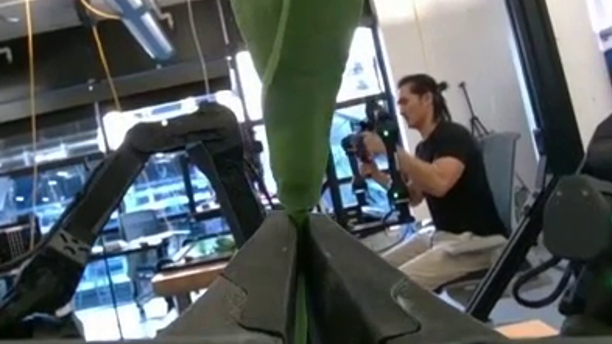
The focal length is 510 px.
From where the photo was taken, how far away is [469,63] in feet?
15.994

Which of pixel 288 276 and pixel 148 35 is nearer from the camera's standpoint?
pixel 288 276

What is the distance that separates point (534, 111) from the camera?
662 mm

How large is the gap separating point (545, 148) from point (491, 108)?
14.548ft

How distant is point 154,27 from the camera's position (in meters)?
3.611

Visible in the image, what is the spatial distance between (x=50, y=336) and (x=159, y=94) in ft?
14.653

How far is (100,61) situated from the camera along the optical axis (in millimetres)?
4650

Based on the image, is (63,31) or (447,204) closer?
(447,204)

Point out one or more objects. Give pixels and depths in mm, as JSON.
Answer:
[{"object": "long leaf", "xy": [304, 38], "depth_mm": 115}]

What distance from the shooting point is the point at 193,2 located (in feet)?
15.768

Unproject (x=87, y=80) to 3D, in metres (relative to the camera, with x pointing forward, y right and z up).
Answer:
(4.624, -2.102, 0.884)

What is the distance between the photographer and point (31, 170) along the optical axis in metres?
4.502

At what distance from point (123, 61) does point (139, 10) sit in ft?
5.316

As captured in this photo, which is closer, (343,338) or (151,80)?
(343,338)

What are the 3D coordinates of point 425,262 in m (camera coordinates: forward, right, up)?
(2.274, 0.512, -0.390)

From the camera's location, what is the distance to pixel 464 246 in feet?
7.406

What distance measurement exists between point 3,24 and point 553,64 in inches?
193.17

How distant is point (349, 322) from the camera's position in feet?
0.235
